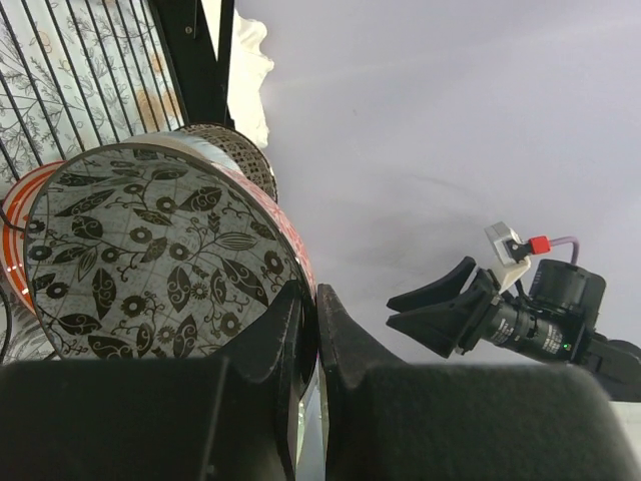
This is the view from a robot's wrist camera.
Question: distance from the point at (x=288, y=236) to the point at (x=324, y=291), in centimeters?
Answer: 2.1cm

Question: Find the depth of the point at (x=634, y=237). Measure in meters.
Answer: 0.578m

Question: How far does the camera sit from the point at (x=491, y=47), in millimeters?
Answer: 534mm

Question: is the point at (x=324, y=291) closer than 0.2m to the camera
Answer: yep

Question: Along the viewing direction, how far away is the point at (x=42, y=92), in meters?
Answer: 0.259m

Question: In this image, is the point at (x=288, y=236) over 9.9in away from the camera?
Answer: nope

